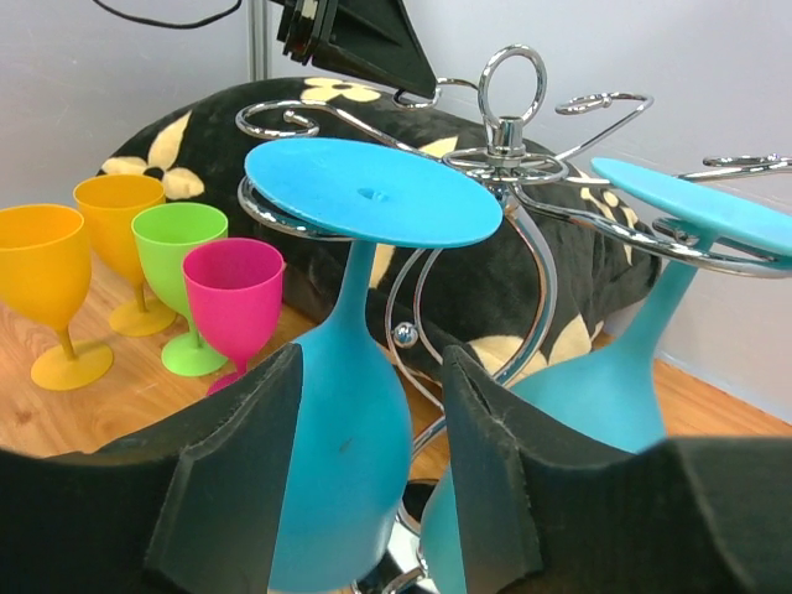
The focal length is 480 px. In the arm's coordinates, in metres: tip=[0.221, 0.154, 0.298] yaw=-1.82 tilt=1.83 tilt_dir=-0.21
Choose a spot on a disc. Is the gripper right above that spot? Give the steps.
Disc: pixel (361, 191)
Spot straight below the gripper: (371, 357)
Gap right in the image ≈ -0.009 m
Gap up in the image ≈ 0.019 m
Image right, in the arm's axes = (cos(yaw), sin(yaw)) = (cos(-1.82), sin(-1.82)) = (-0.247, -0.969)
Image up, in the arm's axes = (-sin(yaw), cos(yaw)) = (0.969, -0.247)
Move = gap right * image right + gap up * image up = -0.009 * (-0.247, -0.969) + 0.019 * (0.969, -0.247) = (0.021, 0.004) m
New position = tip + move = (0.221, 0.154) + (0.021, 0.004) = (0.242, 0.158) m
Distance to move = sqrt(0.021^2 + 0.004^2) = 0.021 m
Lined up (within 0.02 m)? 0.021 >= 0.02, so no
